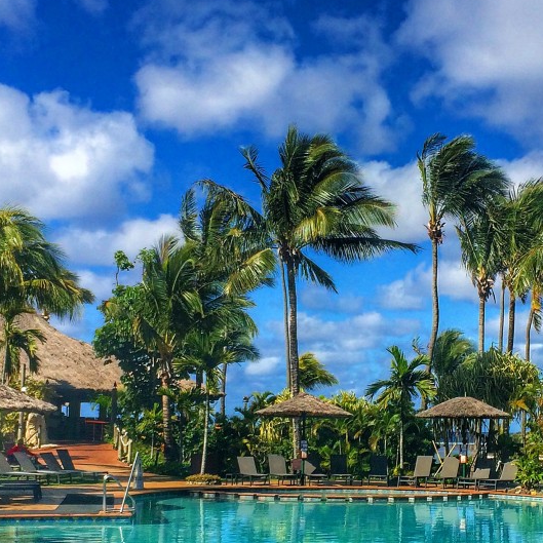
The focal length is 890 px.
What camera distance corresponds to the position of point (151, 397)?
31.5 meters

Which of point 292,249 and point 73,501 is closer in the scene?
point 73,501

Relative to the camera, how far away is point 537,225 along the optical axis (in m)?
30.4

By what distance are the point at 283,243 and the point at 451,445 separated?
25.6ft

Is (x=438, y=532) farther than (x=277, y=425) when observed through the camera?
No

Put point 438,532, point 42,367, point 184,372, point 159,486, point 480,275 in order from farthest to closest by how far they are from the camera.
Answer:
1. point 42,367
2. point 480,275
3. point 184,372
4. point 159,486
5. point 438,532

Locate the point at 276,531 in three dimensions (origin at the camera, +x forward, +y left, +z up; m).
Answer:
(15.51, -0.09, -4.54)

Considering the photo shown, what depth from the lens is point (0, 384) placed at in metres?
18.2

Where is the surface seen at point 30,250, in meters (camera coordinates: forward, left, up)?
(24.21, 6.27, 0.51)

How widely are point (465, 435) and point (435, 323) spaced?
16.4 ft

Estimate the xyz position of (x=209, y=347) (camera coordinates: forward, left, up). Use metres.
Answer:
(24.36, 1.64, -2.06)

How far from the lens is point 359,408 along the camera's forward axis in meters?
25.3

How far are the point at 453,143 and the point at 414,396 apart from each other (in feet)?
29.8

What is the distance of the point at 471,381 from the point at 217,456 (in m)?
8.00

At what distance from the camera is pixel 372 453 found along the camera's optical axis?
81.6 ft

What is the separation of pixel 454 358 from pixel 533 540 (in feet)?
49.6

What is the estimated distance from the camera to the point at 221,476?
23997mm

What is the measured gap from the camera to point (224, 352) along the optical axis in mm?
24647

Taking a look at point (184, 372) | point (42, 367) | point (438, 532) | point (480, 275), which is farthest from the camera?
point (42, 367)

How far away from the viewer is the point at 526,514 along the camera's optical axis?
18329 mm

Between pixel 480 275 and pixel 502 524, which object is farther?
pixel 480 275

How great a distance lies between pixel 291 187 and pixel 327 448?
7.82 meters

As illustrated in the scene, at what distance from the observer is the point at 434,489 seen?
73.4ft
